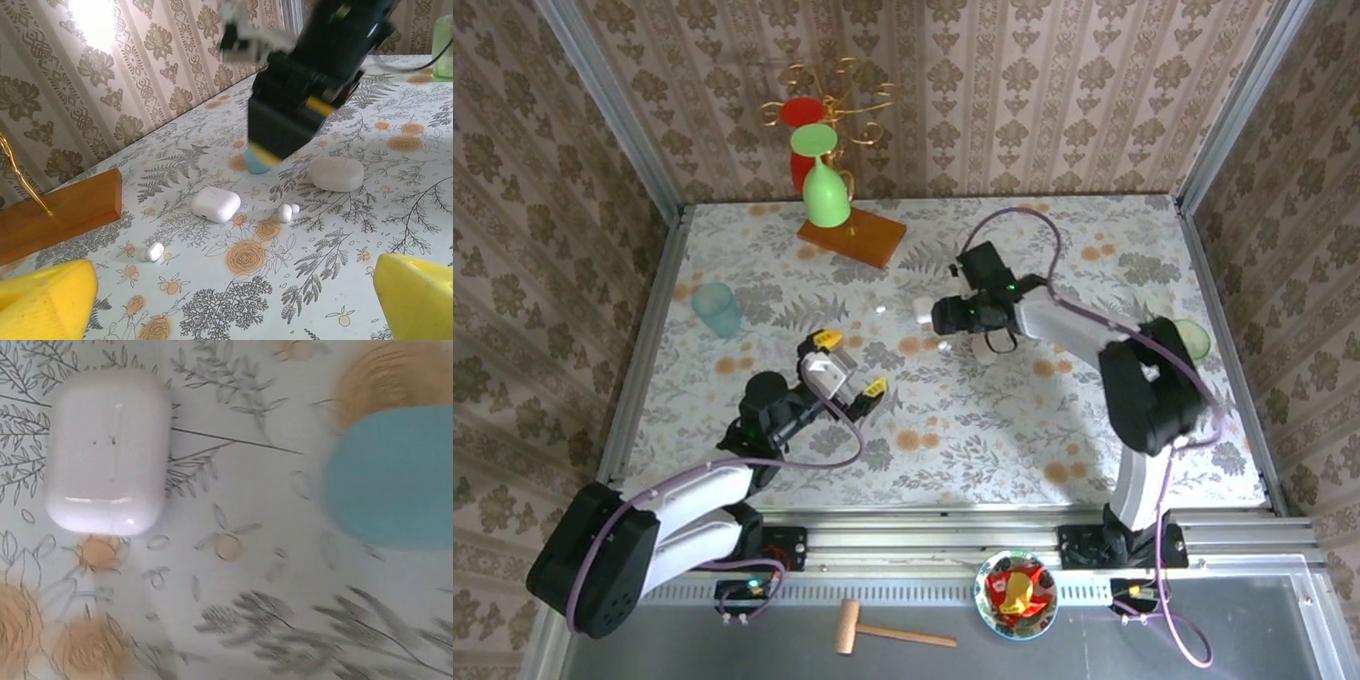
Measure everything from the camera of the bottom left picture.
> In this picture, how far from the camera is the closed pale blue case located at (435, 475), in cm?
13.1 cm
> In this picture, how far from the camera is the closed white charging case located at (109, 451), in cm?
15.7 cm
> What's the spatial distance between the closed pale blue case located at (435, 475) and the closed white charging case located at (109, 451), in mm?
101 mm
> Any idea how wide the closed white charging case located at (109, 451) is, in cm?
4.2 cm
